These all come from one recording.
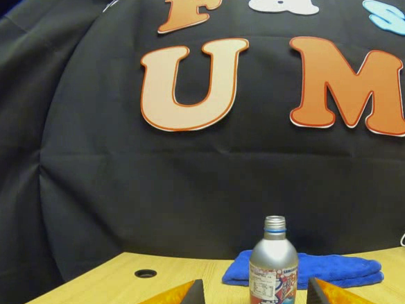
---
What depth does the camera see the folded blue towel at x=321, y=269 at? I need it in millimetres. 290
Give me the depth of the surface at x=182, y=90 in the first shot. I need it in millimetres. 486
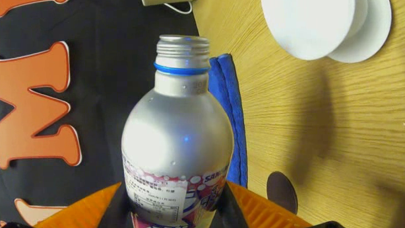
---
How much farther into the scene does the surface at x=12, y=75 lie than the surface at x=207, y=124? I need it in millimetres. 228
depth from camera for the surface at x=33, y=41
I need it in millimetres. 339
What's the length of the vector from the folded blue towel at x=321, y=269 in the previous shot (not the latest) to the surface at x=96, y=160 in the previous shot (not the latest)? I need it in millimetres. 547
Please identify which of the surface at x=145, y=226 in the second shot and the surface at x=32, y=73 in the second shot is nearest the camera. surface at x=145, y=226 in the second shot
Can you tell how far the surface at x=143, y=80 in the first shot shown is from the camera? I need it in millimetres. 512
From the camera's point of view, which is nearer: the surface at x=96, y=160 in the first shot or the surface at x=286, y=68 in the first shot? surface at x=286, y=68 in the first shot
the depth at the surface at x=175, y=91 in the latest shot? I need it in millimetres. 86
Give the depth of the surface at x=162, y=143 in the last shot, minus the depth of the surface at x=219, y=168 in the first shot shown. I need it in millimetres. -365
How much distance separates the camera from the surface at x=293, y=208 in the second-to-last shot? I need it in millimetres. 414
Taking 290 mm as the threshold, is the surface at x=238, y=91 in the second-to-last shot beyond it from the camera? yep
